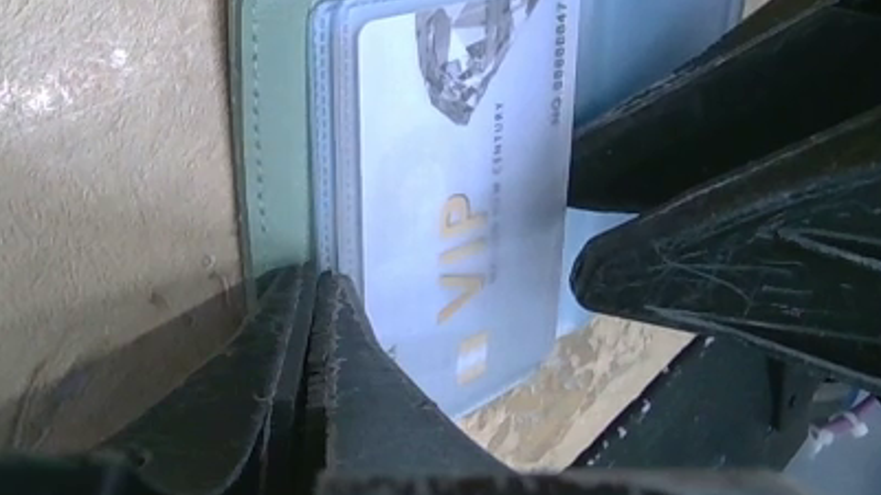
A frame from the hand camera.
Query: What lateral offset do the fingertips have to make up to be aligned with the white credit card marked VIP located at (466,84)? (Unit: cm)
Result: Right: 2.7 cm.
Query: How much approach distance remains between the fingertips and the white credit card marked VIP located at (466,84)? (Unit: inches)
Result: 1.2 in.
